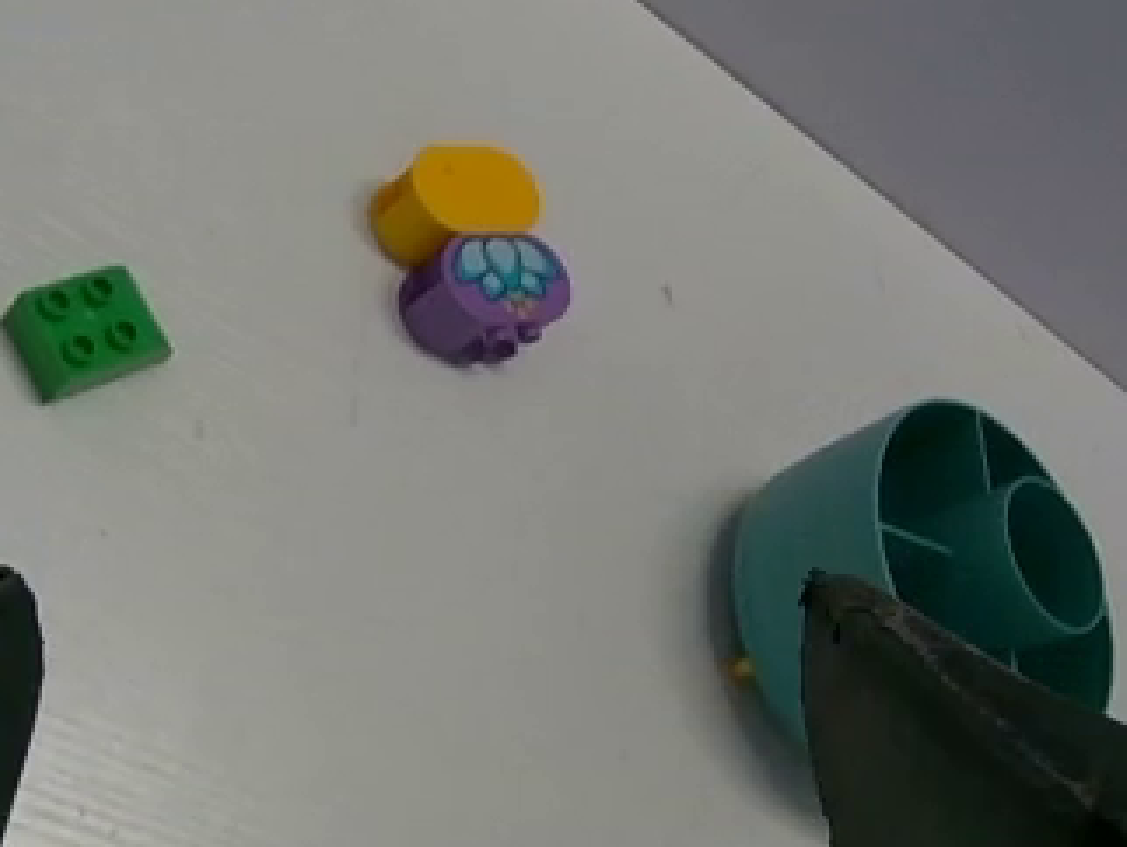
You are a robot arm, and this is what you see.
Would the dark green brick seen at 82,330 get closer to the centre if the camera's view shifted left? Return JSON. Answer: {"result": "yes"}
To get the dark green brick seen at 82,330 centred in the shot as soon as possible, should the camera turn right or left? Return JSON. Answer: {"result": "left"}
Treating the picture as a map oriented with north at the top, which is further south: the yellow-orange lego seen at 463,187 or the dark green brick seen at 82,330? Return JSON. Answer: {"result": "the dark green brick"}
